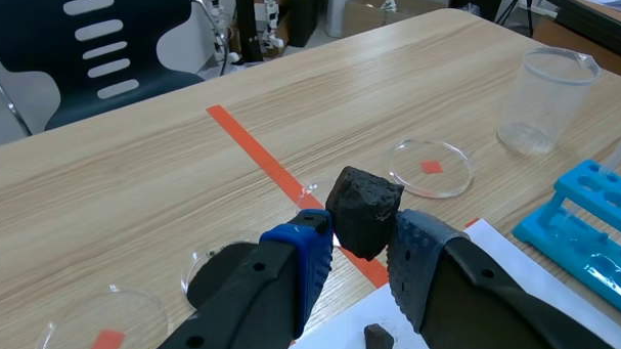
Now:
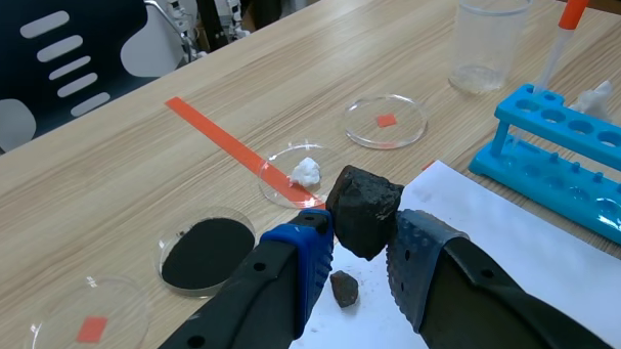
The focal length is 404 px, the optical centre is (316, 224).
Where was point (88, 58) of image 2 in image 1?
[124, 44]
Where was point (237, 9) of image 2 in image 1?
[275, 17]
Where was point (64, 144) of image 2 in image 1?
[99, 135]
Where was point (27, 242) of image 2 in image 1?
[48, 234]
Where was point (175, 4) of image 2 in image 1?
[215, 2]
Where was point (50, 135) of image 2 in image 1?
[83, 123]
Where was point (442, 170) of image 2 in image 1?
[485, 229]
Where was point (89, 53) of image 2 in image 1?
[126, 39]
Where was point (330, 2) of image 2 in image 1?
[382, 33]
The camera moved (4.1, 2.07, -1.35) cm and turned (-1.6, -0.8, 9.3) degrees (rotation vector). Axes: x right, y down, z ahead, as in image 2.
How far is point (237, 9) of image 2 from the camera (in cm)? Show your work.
In image 1: (275, 17)
Lens distortion: small
Without the rotation = (275, 17) rotated by (1.6, 0.8, -9.3) degrees = (246, 12)
Shift in x = 246 − 237 = 9 px, too small to triangulate
Estimated depth ≈ 196.8 cm
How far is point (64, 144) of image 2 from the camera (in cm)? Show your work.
In image 1: (99, 135)
Lens distortion: small
Without the rotation = (99, 135) rotated by (1.6, 0.8, -9.3) degrees = (93, 160)
Shift in x = 93 − 64 = 29 px
Pixels from centre = 93 − 316 = -223 px
Depth = (focal length × move right − pixels from centre × move ahead) ÷ shift = (404 × 4.1 − (-223) × (-1.35)) ÷ 29 = (1656.4 − 301.05) ÷ 29 = 1355.35 ÷ 29 = 46.7 cm
